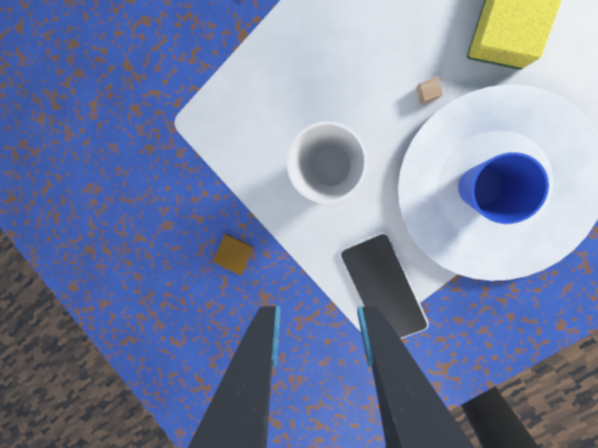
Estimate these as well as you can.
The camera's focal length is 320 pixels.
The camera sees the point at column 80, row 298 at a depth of 53 cm.
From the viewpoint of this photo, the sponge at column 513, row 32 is 36 cm away.
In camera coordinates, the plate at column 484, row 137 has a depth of 41 cm.
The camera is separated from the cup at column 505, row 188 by 40 cm.
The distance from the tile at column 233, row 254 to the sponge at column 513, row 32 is 44 cm.
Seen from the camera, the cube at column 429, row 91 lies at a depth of 39 cm.
